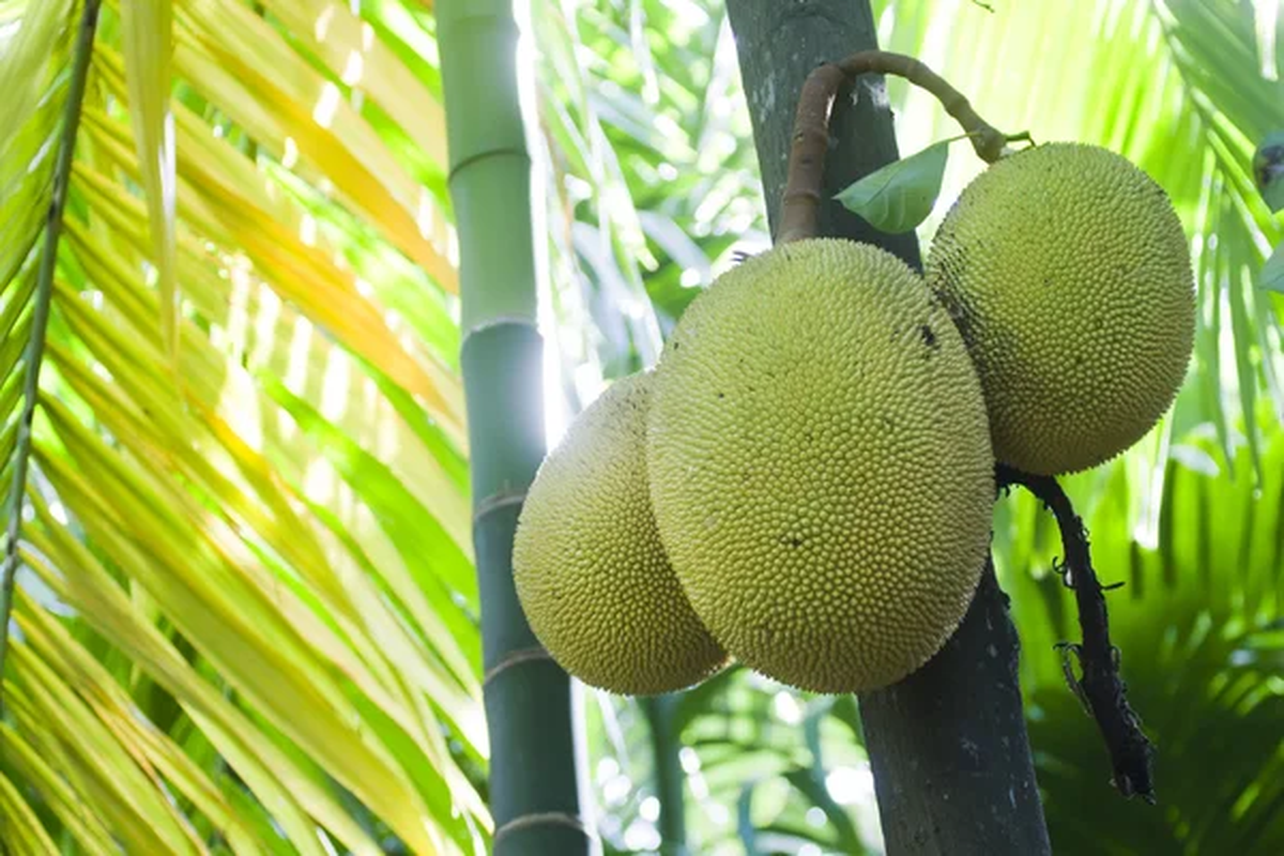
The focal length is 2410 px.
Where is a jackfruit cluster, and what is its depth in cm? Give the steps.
Position in the image: (854, 435)
Endpoints: (540, 640), (1175, 223)
Size in the image = sqrt((1175 - 540)**2 + (640 - 223)**2) = 760 px
Real size ~ 59.3 cm
Depth = focal length * real size / size in the image = 2410 * 59.3 / 760 = 188.0 cm
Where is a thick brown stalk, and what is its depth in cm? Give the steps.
Position in the image: (820, 133)
Endpoints: (790, 167), (946, 82)
Size in the image = sqrt((946 - 790)**2 + (167 - 82)**2) = 178 px
Real size ~ 14.5 cm
Depth = focal length * real size / size in the image = 2410 * 14.5 / 178 = 196.3 cm
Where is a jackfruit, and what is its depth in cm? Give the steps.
Position in the image: (822, 467)
Endpoints: (797, 245), (848, 690)
Size in the image = sqrt((848 - 797)**2 + (690 - 245)**2) = 448 px
Real size ~ 33.7 cm
Depth = focal length * real size / size in the image = 2410 * 33.7 / 448 = 181.3 cm
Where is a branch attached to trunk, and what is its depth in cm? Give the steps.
Position in the image: (1094, 645)
Endpoints: (1043, 478), (1145, 799)
Size in the image = sqrt((1145 - 1043)**2 + (799 - 478)**2) = 337 px
Real size ~ 26.9 cm
Depth = focal length * real size / size in the image = 2410 * 26.9 / 337 = 192.4 cm
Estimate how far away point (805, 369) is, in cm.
183.0
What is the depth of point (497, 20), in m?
2.37
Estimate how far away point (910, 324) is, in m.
1.86
